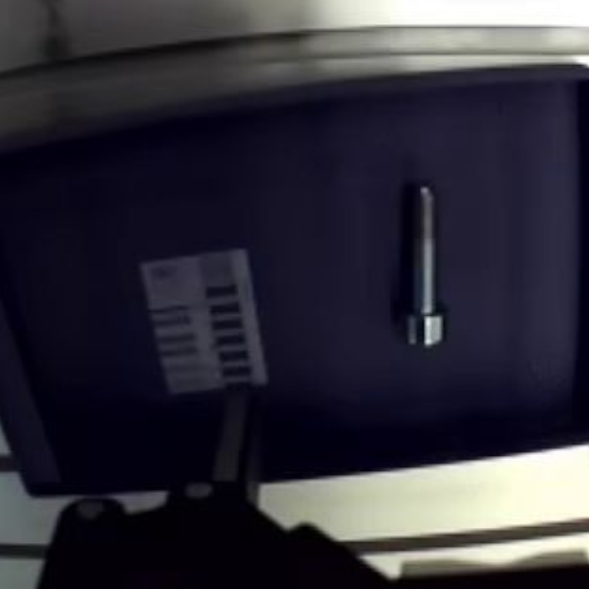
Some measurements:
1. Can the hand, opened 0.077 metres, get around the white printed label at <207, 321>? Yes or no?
yes
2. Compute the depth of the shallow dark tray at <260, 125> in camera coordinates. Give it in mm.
about 216 millimetres
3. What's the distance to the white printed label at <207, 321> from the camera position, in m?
about 0.244 metres
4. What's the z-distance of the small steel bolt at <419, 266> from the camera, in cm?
about 22.6 centimetres
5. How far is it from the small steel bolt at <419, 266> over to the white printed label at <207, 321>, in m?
about 0.073 metres
